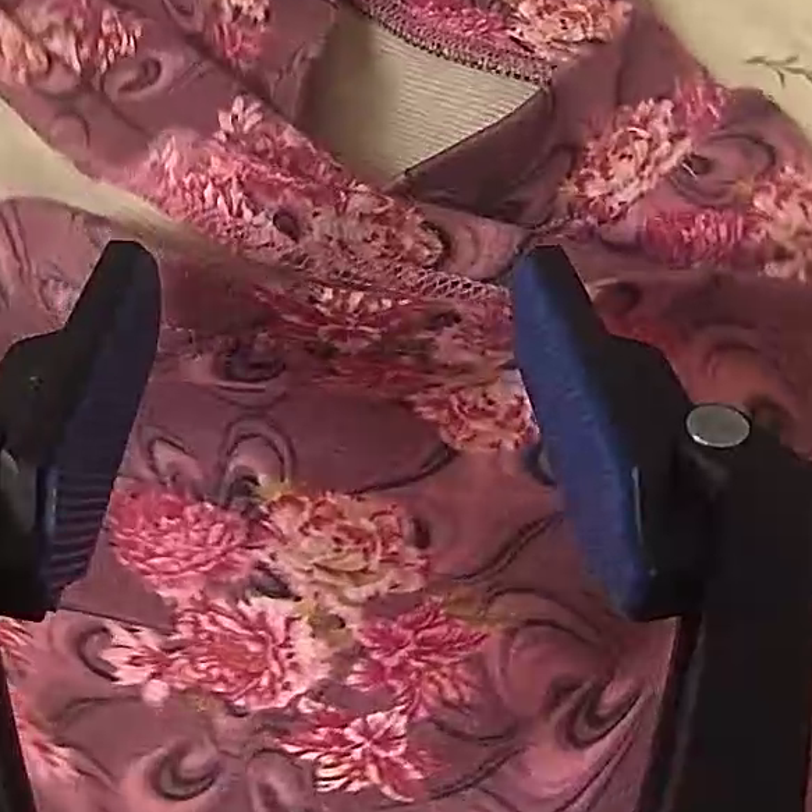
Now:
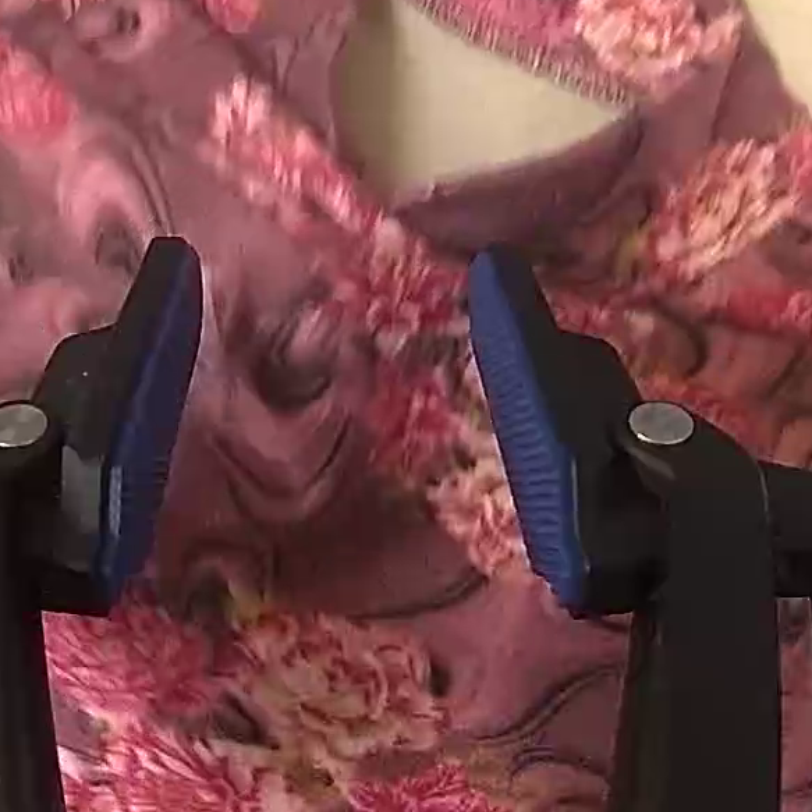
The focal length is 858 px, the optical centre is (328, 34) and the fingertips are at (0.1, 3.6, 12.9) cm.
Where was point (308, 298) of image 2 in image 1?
[303, 266]
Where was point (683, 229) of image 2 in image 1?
[604, 174]
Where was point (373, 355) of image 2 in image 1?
[360, 301]
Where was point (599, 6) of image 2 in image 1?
[533, 11]
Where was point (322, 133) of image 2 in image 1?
[307, 137]
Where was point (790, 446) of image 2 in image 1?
[699, 346]
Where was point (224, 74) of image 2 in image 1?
[225, 100]
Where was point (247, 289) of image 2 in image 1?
[258, 259]
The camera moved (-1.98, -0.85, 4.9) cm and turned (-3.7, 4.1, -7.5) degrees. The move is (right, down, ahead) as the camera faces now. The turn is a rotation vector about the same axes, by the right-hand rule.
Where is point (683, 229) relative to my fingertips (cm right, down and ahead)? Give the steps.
In image 1: (604, 174)
Lens distortion: too large to triangulate
Estimated depth ≈ 14.4 cm
Right of the camera ≈ 6.5 cm
Down from the camera ≈ 3.5 cm
Offset = (right, down, depth) - fingertips = (6.5, 3.5, 14.4) - (0.1, 3.6, 12.9) = (6.4, -0.1, 1.5) cm
If I closed now, would that point be between the fingertips? no
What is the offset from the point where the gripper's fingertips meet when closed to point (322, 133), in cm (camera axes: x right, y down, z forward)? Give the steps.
In image 1: (307, 137)
Lens distortion: small
With the camera's turn undone = (307, 137) rotated by (3.7, -4.1, 7.5) degrees = (236, 74)
Disparity in x = 236 - 322 = -86 px
Pixels from centre = 236 - 328 = -92 px
Depth = (focal length * move right - pixels from centre * move ahead) / disparity = (858 * (-1.98) - (-92) * 4.9) / (-86) = (-1698.84 - (-450.8)) / (-86) = -1248.04 / (-86) = 14.5 cm
Right of the camera = (x - centre x) * depth / focal length = (322 - 328) * 14.5 / 858 = -0.1 cm
Down from the camera = (y - centre y) * depth / focal length = (133 - 34) * 14.5 / 858 = 1.7 cm
Offset = (right, down, depth) - fingertips = (-0.1, 1.7, 14.5) - (0.1, 3.6, 12.9) = (-0.2, -1.9, 1.6) cm
If I closed now, would that point be between the fingertips? no
